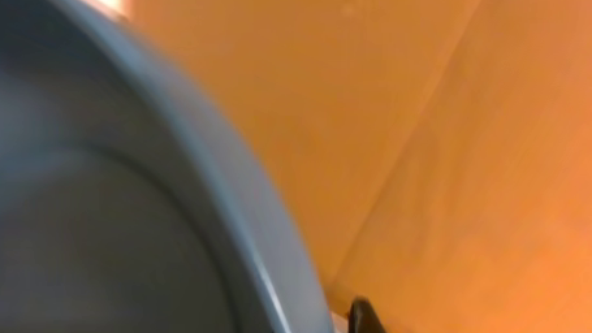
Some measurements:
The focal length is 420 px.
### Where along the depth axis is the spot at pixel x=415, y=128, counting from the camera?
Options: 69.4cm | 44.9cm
44.9cm

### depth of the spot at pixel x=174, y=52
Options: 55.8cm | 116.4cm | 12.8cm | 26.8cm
55.8cm

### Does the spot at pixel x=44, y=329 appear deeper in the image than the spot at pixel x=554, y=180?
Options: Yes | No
No

